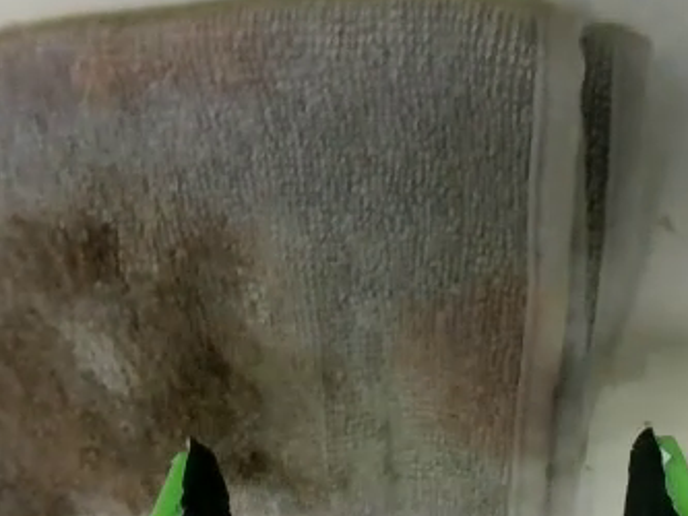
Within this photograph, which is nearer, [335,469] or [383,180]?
[383,180]

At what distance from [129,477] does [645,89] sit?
14.2 centimetres

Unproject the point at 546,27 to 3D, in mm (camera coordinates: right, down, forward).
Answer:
(33, -38, 117)

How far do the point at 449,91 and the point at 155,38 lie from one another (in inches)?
1.97

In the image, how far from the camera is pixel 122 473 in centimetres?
17.2

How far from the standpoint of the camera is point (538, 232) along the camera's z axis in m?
0.132

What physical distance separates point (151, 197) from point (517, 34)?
72 millimetres

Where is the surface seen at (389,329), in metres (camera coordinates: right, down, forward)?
(0.009, 0.014, 0.148)

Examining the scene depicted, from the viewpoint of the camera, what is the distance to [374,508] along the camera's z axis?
6.64 inches

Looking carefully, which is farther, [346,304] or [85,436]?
[85,436]

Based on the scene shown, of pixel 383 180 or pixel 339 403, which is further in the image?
pixel 339 403

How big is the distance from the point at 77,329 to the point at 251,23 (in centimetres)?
7.7

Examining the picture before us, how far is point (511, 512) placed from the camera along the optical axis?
0.165 metres

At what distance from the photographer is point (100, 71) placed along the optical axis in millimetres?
125

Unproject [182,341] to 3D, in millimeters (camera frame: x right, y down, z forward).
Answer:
(-33, 17, 153)

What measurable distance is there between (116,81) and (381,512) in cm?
11.1

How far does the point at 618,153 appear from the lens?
0.130m

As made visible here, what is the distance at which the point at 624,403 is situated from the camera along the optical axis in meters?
0.155

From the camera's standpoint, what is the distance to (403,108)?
125 millimetres

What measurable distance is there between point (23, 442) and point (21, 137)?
0.266 feet

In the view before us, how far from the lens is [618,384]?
0.153m
